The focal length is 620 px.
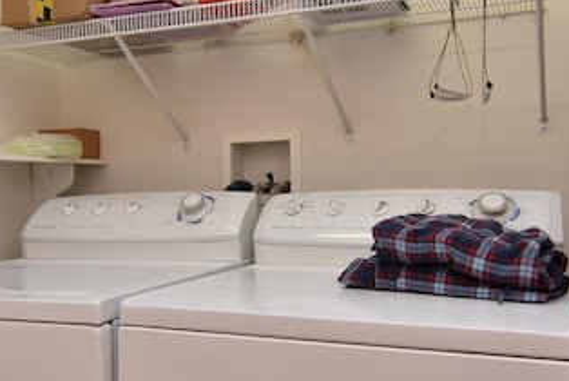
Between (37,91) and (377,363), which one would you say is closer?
(377,363)

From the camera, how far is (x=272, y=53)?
6.26 ft

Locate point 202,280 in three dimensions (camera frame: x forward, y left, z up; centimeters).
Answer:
(131, 17, -19)

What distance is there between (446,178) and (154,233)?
806 mm

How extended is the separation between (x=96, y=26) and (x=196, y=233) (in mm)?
643

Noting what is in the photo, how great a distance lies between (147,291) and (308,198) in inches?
22.1

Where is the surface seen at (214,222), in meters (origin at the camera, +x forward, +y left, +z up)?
(1.61, 0.18, -0.08)

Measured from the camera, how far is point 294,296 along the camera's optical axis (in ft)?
3.58

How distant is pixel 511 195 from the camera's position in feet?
4.62

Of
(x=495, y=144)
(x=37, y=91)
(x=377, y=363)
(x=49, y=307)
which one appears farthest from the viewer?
(x=37, y=91)

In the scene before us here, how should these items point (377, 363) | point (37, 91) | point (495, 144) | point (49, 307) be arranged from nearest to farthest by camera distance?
1. point (377, 363)
2. point (49, 307)
3. point (495, 144)
4. point (37, 91)

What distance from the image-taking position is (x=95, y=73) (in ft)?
7.00

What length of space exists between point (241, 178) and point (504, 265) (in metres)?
1.09

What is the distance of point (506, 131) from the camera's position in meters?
1.65

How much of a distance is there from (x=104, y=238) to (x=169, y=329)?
779mm

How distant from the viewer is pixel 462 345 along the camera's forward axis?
828mm

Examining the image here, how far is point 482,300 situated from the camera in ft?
3.35

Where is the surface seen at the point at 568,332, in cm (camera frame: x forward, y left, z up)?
(80, -37, -18)

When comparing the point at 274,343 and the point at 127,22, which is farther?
the point at 127,22

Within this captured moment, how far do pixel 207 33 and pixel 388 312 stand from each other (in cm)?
115

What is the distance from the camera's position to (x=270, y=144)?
1950 mm

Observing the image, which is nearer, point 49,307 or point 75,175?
point 49,307

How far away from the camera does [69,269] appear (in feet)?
5.09
